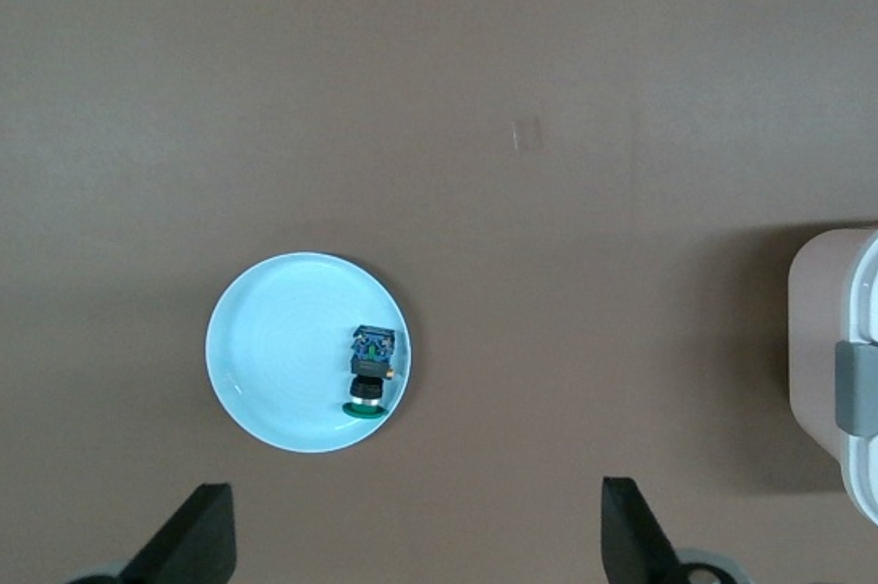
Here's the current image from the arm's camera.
Question: Robot, is the light blue plate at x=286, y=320 under 80 cm from your finger tips?
Answer: Yep

Question: Going 33 cm along the direction the fingers point: short of the grey latch still?
Answer: Nope

Question: L/R offset to the grey latch from the tips? Answer in a sentence.
Answer: It comes to 28.1 cm right.

